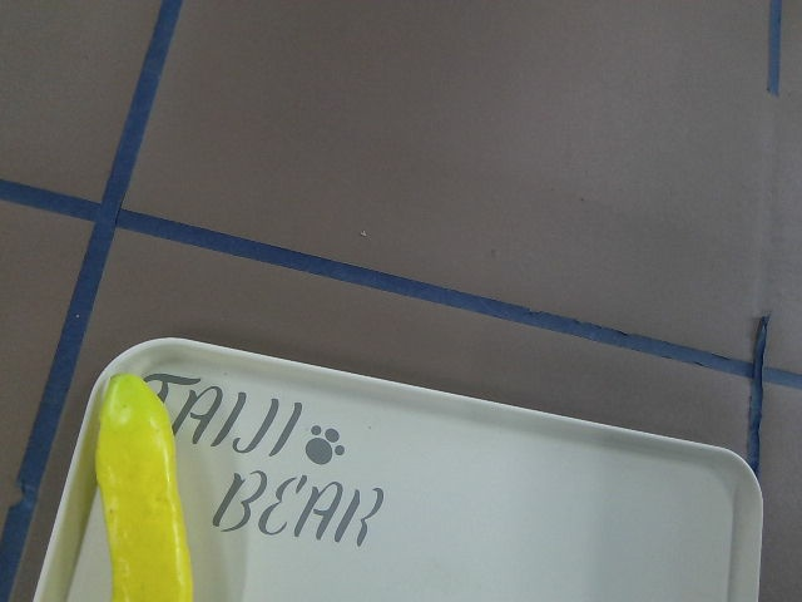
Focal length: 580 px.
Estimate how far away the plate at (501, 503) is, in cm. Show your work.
Real size ≈ 37.6 cm
Edge pixels: (70, 469), (751, 469)
Size in the image = 751 − 70 = 681 px
Depth = focal length × real size / size in the image = 580 × 37.6 / 681 = 32.0 cm
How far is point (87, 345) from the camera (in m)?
0.279
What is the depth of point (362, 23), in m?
0.344
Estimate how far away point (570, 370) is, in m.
0.345
